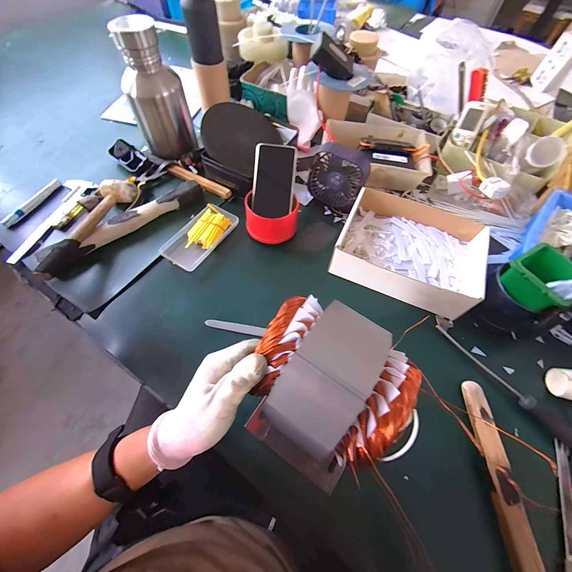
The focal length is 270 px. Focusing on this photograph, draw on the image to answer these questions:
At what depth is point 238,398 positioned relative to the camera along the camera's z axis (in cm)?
25.1

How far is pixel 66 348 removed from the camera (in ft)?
3.91

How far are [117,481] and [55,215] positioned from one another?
1.770 ft

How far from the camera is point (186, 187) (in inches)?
22.42

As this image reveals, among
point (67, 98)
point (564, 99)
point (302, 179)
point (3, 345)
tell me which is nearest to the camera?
point (302, 179)

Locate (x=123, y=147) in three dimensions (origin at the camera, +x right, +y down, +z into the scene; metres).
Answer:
(-0.387, -0.329, 0.643)

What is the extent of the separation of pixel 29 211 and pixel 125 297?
0.33m

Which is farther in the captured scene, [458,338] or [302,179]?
[302,179]

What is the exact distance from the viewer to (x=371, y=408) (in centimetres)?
23.8

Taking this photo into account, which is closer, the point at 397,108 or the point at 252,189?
the point at 252,189

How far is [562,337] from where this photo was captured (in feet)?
1.55

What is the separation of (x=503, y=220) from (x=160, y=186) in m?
0.78

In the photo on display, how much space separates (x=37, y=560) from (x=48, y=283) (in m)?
0.38

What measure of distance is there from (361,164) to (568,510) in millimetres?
596

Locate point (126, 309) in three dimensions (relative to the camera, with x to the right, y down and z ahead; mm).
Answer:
(-276, 40, 466)

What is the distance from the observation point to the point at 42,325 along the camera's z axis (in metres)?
1.23

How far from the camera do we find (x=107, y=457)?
27.4 cm

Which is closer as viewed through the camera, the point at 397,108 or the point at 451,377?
the point at 451,377

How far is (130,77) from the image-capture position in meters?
0.55

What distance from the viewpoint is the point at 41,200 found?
0.58 m

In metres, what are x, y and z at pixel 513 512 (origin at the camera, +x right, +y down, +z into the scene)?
(0.279, 0.278, 0.332)

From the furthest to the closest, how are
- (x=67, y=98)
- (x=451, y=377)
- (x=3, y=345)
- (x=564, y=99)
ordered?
(x=3, y=345) > (x=564, y=99) > (x=67, y=98) > (x=451, y=377)

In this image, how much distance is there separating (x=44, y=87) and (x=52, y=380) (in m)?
1.06
